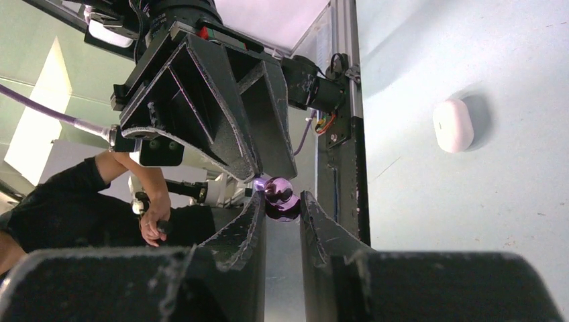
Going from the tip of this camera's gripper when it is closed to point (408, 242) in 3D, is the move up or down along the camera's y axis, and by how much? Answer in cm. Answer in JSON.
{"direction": "down", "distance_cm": 8.7}

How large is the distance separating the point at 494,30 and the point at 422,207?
0.223 m

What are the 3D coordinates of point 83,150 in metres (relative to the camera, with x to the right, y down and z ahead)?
(-1.305, -0.076, 1.834)

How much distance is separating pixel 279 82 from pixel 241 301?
0.502ft

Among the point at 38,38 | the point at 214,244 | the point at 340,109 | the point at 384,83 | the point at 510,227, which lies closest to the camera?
the point at 214,244

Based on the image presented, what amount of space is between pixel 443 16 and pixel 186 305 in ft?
1.597

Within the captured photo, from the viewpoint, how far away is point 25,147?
2056mm

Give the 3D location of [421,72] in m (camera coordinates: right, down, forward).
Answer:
(0.194, -0.130, 0.415)

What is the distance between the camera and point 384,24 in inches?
20.18

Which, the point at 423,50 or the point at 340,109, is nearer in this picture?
the point at 423,50

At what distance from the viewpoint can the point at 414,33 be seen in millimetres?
442

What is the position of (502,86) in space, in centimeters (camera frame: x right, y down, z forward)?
(23.3, -8.2, 30.9)

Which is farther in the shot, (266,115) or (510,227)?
(510,227)

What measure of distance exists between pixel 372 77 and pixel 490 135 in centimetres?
24.7

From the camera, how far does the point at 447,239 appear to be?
327mm

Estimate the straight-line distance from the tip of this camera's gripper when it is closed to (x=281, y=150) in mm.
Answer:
30

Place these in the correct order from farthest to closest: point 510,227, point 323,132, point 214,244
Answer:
point 323,132 > point 510,227 > point 214,244

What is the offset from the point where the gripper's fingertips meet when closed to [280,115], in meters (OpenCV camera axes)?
(-0.004, -0.045, 0.023)

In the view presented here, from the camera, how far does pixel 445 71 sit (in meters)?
0.378

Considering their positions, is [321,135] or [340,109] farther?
[321,135]

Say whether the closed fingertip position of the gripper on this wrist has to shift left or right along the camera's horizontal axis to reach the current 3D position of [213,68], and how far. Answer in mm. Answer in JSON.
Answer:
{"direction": "left", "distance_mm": 38}

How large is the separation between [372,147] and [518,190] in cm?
22.2

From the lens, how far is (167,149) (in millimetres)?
259

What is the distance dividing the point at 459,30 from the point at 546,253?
280 mm

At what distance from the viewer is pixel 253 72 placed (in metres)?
0.188

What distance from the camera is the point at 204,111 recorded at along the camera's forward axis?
6.38 inches

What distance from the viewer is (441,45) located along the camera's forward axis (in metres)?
0.391
